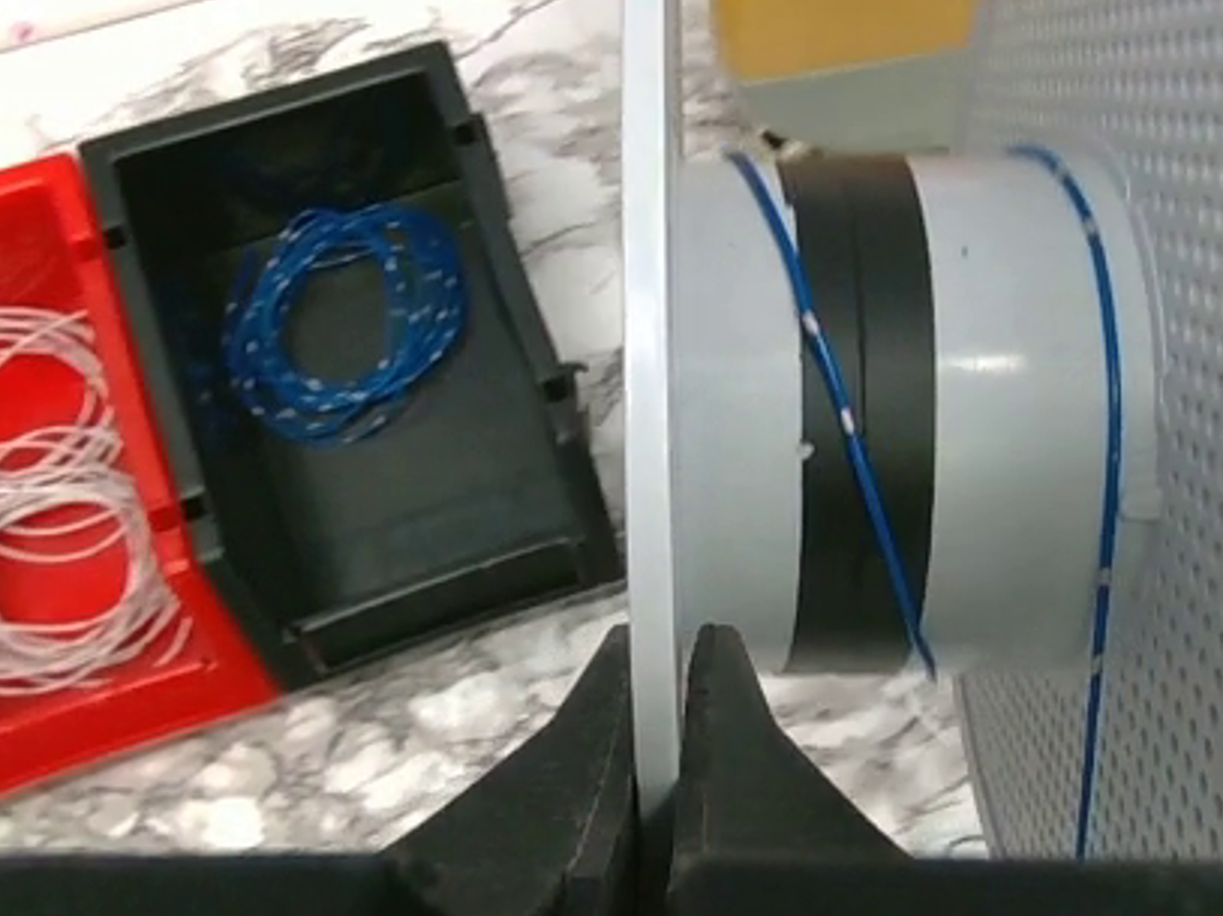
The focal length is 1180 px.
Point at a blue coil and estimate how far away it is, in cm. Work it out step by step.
Pixel: (311, 409)
Endpoints: (248, 410), (439, 219)
Size in pixels = sqrt((439 - 248)**2 + (410 - 219)**2) = 270 px
Real size ~ 9.9 cm
Distance from the camera = focal length * real size / size in pixels = 1180 * 9.9 / 270 = 43.3 cm
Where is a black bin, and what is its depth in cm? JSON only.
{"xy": [410, 533], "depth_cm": 42.4}
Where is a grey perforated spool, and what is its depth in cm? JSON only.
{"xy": [1212, 13], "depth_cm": 13.8}
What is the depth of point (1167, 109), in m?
0.150
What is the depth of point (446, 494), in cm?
42.7
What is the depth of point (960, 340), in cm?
16.5
